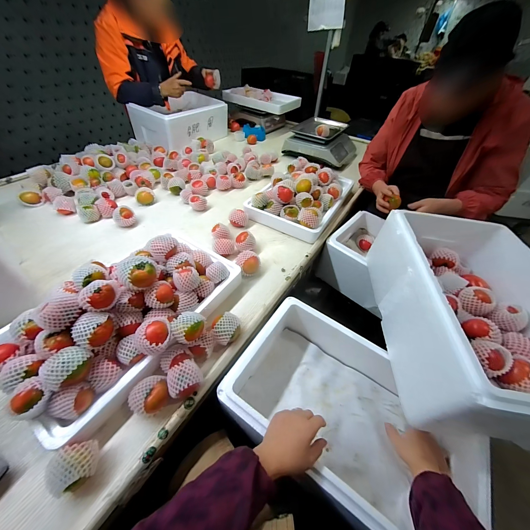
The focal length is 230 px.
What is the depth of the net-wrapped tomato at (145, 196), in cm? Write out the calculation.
Edge pixels: (134, 196), (155, 196)
True span ≈ 7.9 cm
Span in the image = 155 - 134 = 21 px
Distance from the camera = focal length * true span / span in the image = 230 * 7.9 / 21 = 86.5 cm
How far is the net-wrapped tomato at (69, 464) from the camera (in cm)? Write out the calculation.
Edge pixels: (45, 483), (99, 448)
True span ≈ 10.0 cm
Span in the image = sqrt((99 - 45)^2 + (483 - 448)^2) = 64 px
Distance from the camera = focal length * true span / span in the image = 230 * 10.0 / 64 = 35.9 cm
